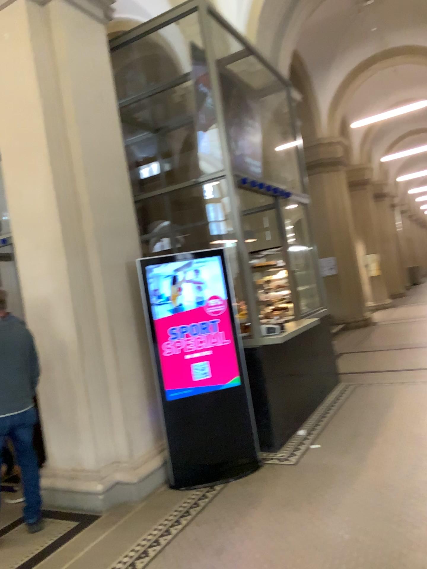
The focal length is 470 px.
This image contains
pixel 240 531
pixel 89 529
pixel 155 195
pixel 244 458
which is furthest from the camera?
pixel 155 195

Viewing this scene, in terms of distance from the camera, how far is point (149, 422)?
381 cm

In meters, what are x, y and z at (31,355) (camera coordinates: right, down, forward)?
(-1.34, 0.53, 3.44)

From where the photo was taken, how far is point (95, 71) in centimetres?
393

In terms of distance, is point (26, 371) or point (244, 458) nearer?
point (26, 371)

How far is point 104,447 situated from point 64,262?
1457 mm

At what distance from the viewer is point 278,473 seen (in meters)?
3.59

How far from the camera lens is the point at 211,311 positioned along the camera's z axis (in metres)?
3.90

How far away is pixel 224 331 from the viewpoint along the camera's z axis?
3.93 metres

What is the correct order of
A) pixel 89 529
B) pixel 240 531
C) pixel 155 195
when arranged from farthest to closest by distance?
pixel 155 195 > pixel 89 529 > pixel 240 531

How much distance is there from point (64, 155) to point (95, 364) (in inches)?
65.0

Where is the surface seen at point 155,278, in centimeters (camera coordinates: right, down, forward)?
(-47, -4, 380)

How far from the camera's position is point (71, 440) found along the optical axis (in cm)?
366

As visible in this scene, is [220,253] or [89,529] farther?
[220,253]

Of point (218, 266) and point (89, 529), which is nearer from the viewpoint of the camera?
point (89, 529)

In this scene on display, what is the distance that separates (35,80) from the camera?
360 centimetres

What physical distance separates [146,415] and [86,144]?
223cm

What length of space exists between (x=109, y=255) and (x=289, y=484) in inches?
86.8

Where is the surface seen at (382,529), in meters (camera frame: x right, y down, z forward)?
(0.94, 1.38, 2.64)

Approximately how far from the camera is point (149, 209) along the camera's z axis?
489cm

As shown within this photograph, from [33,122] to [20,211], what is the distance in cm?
70

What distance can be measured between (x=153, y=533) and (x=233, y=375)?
4.47 ft

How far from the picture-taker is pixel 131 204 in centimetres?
407
